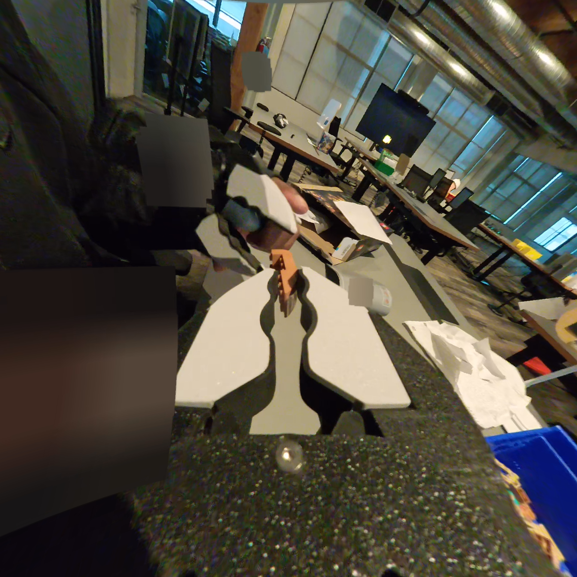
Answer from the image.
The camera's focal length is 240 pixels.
Query: What is the distance between the camera and the grey table @ (406,281)?
A) 0.500 m B) 0.744 m C) 1.107 m
Result: B
Query: Need depth of the spot at pixel (529,434) from the camera.
A) 0.292 m B) 0.451 m
Result: A
Query: camera distance: the spot at pixel (426,374) less than the spot at pixel (143,225)?
A) Yes B) No
Result: A
Query: Which object lies further away from the lens, the spot at pixel (207,217) or the spot at pixel (86,221)?
A) the spot at pixel (207,217) B) the spot at pixel (86,221)
Result: B
Query: how much farther is the spot at pixel (544,33) compared to the spot at pixel (46,177)
A) 5.558 m B) 3.726 m
Result: B
